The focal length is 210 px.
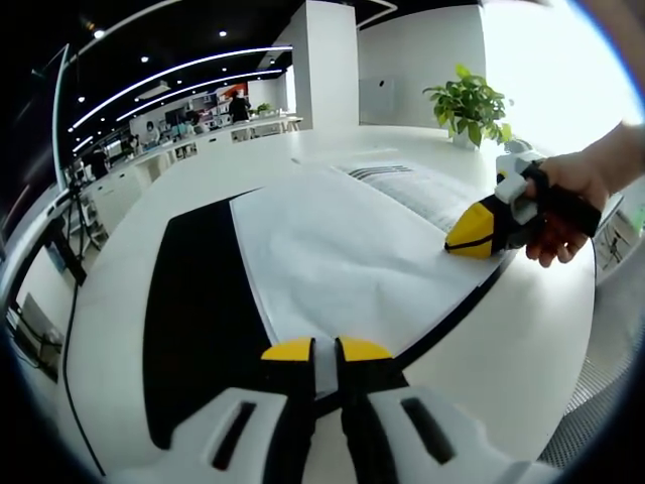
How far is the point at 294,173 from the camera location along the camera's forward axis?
38.3 centimetres

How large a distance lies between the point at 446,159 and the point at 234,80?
7091 mm

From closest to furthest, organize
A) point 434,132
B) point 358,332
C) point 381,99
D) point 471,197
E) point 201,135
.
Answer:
point 358,332 < point 471,197 < point 434,132 < point 201,135 < point 381,99

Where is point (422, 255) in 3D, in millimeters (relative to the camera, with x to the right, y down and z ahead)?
(84, 12, 171)

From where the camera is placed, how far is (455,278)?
147 mm

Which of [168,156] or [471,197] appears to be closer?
[471,197]

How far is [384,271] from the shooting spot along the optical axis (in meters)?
0.163

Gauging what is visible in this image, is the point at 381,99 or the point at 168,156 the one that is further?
the point at 381,99

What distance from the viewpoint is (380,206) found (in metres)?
0.241

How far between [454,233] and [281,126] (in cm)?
392.0

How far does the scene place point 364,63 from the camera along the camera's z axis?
2661mm

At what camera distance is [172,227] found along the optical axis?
258 millimetres

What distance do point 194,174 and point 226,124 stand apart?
420.1 cm

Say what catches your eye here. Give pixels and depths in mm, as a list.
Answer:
- page [333, 251]: 188 mm

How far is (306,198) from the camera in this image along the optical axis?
10.96 inches

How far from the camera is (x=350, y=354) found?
88 mm

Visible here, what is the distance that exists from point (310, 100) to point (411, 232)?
2.801 m

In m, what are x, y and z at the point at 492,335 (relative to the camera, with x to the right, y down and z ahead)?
(0.122, 0.068, 0.108)
